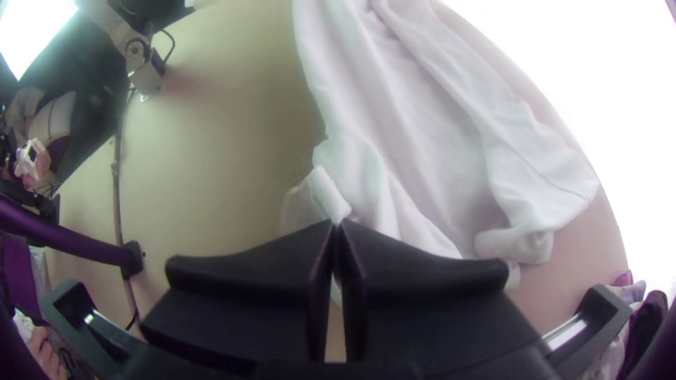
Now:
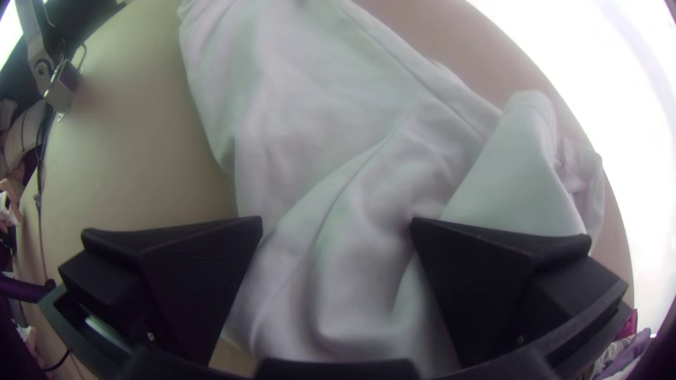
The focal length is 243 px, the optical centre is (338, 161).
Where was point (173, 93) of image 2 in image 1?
[302, 89]
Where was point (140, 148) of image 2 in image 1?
[279, 124]
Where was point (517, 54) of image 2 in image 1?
[523, 80]
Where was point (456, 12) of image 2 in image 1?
[483, 49]
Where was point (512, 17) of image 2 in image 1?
[522, 50]
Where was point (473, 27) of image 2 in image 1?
[494, 61]
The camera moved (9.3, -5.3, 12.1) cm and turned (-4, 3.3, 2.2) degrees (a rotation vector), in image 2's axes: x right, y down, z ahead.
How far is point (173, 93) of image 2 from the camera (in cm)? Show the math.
Same point in image 1: (302, 89)
Lens distortion: too large to triangulate
Depth ~ 19.5 cm
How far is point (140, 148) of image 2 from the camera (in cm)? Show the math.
Same point in image 1: (279, 124)
Lens distortion: too large to triangulate
Depth ~ 17.3 cm
